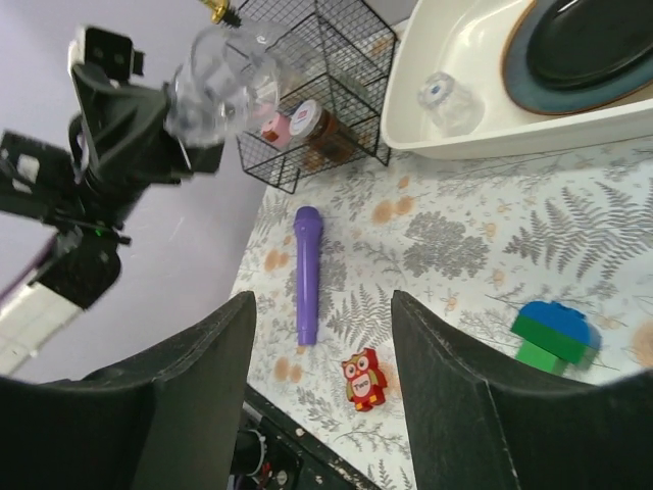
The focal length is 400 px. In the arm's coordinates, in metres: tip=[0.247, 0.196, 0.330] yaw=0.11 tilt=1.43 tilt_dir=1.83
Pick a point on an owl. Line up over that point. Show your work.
Owl: at (365, 380)
Where the gripper would land: (596, 393)
Error right in the image ≈ -0.244 m
Error up in the image ≈ 0.042 m
Image right, in the arm's axes = (cos(yaw), sin(yaw)) = (cos(0.11), sin(0.11)) = (0.994, 0.110)
Image up, in the arm's axes = (-sin(yaw), cos(yaw)) = (-0.110, 0.994)
Move = error right × image right + error up × image up = -0.244 × (0.994, 0.110) + 0.042 × (-0.110, 0.994) = (-0.247, 0.015) m
Target = tip + move = (0.247, 0.196) + (-0.247, 0.015) = (0.000, 0.211) m
Length of the move = √((-0.247)² + 0.015²) = 0.247 m
Lined up before the move (within 0.02 m)? 0.247 ≥ 0.02, so no
